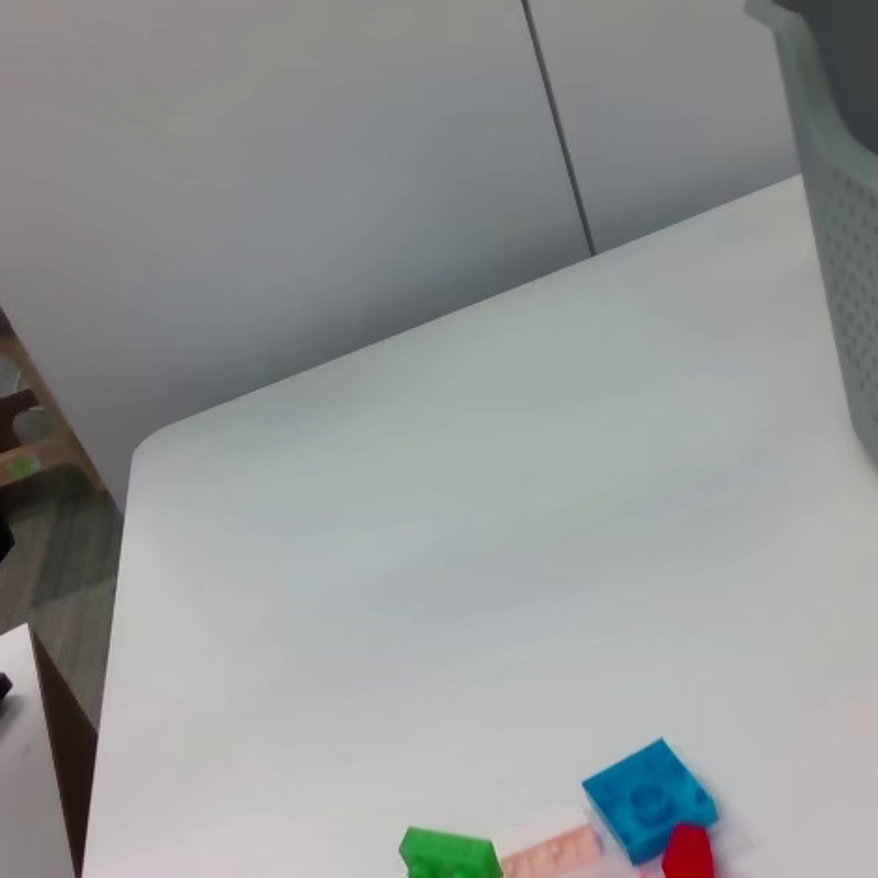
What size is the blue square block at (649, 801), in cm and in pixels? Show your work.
True span ≈ 3.2 cm
Endpoints: (607, 825), (693, 777)
Span in pixels = √((693 - 607)² + (825 - 777)²) = 98 px
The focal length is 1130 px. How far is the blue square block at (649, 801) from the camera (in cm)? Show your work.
Depth = focal length × true span / span in pixels = 1130 × 3.2 / 98 = 36.9 cm
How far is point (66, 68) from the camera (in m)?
0.703
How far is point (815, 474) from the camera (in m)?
0.487
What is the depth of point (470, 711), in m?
0.438
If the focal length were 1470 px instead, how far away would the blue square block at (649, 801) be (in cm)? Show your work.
Depth = focal length × true span / span in pixels = 1470 × 3.2 / 98 = 48.0 cm
